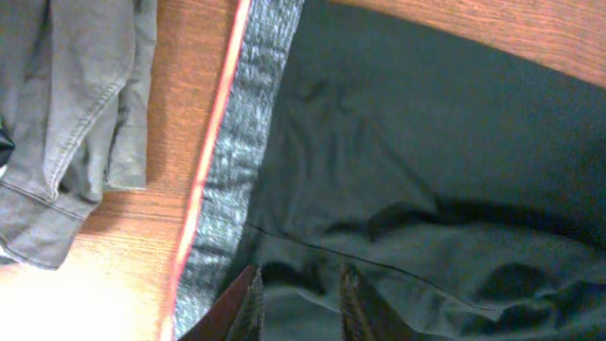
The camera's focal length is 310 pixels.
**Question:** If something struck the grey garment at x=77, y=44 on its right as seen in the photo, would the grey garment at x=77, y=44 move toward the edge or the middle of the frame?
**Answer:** The edge.

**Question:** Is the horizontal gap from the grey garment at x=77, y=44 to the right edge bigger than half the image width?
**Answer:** Yes.

